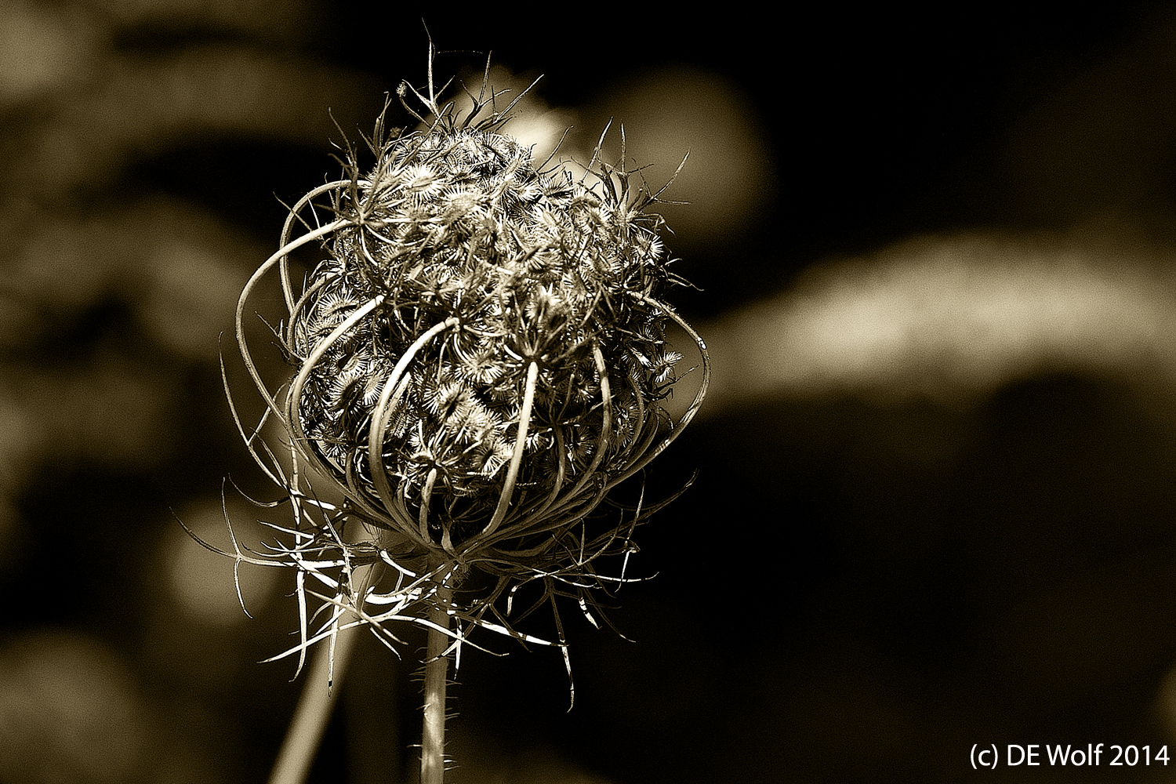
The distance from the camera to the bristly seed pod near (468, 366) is 0.090 metres.
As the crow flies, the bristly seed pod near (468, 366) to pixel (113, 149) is 0.061 metres.
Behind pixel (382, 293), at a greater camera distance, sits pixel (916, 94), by 0.035 metres.
